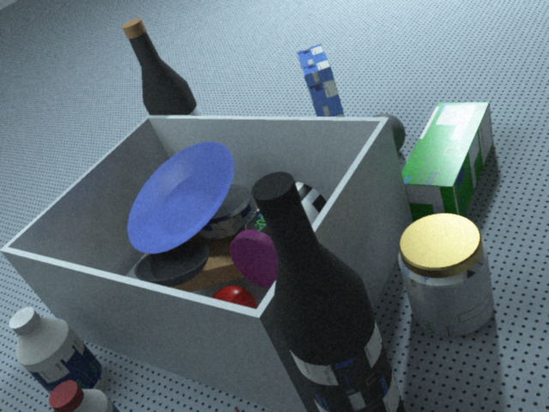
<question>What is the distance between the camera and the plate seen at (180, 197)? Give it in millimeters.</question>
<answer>I'd say 754 millimetres.</answer>
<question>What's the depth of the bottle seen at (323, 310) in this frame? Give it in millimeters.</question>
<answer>Maybe 413 millimetres.</answer>
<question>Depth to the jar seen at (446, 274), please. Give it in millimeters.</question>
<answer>The camera is 542 millimetres from the jar seen at (446, 274).</answer>
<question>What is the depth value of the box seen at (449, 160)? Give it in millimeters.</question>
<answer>Roughly 719 millimetres.</answer>
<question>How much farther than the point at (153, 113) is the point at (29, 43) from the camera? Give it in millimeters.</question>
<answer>Around 1367 millimetres deeper.</answer>
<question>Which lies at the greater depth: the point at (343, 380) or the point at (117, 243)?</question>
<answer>Probably the point at (117, 243).</answer>
